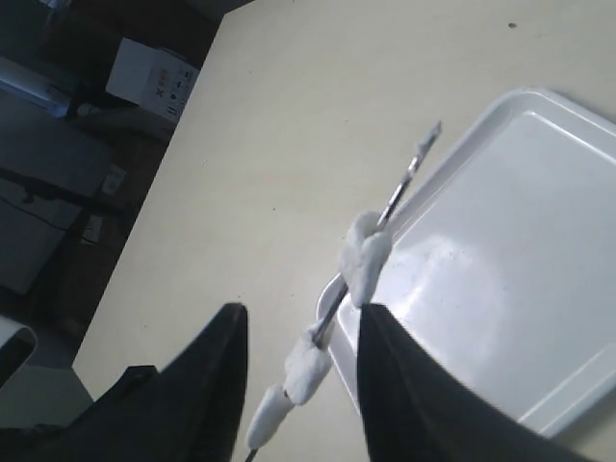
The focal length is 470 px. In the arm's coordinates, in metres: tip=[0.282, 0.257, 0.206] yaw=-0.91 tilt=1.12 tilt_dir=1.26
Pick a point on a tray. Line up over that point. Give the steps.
Tray: at (499, 276)
Spot straight below the gripper: (614, 405)
Gap right in the image ≈ -0.048 m
Gap up in the image ≈ 0.083 m
Image right, in the arm's axes = (cos(yaw), sin(yaw)) = (cos(-0.91), sin(-0.91)) = (0.614, -0.790)
Image up, in the arm's axes = (-sin(yaw), cos(yaw)) = (0.790, 0.614)
Move = gap right · image right + gap up · image up = -0.048 · (0.614, -0.790) + 0.083 · (0.790, 0.614) = (0.036, 0.089) m
New position = tip + move = (0.282, 0.257) + (0.036, 0.089) = (0.318, 0.346) m
Length of the move = √(0.036² + 0.089²) = 0.096 m
Lined up before moving (within 0.02 m)? 0.096 ≥ 0.02, so no
